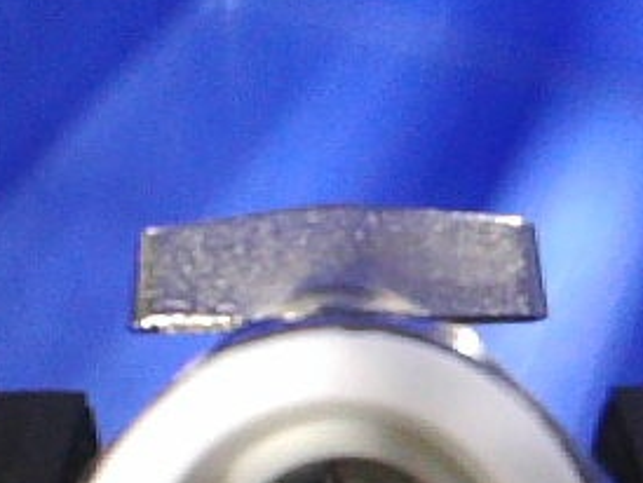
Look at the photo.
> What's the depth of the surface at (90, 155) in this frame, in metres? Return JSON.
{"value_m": 0.456}
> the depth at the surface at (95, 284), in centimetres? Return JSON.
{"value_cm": 41.4}
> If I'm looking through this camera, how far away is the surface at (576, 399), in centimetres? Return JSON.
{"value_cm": 38.6}
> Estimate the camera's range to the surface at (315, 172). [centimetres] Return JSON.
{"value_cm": 44.8}
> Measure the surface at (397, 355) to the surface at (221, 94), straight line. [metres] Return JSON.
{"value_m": 0.388}
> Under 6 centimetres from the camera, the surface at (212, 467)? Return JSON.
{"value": false}
